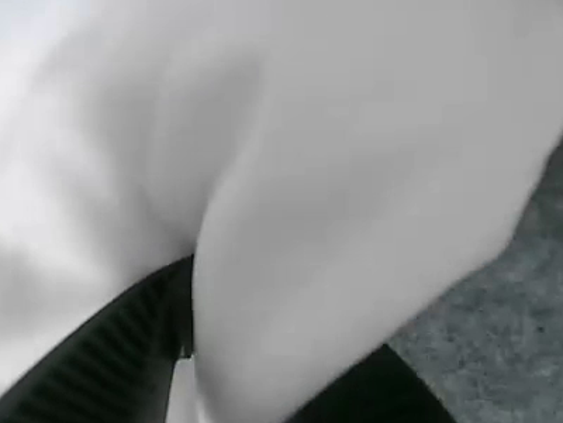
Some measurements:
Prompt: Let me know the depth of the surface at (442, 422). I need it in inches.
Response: 4.4 in

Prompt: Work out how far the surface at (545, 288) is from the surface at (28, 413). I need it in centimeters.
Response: 9.3 cm

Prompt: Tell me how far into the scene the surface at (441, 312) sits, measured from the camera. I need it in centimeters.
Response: 12.2 cm

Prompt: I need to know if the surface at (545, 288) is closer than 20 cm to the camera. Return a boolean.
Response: True

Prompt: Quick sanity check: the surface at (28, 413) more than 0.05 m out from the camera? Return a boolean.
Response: True

